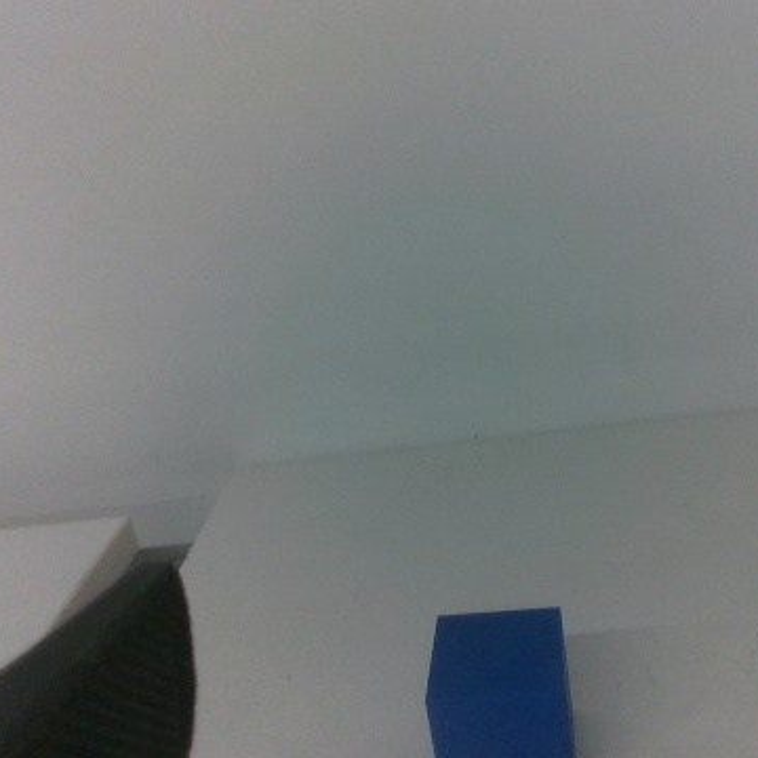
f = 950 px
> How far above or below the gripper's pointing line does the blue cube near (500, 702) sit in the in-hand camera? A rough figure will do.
down 15 cm
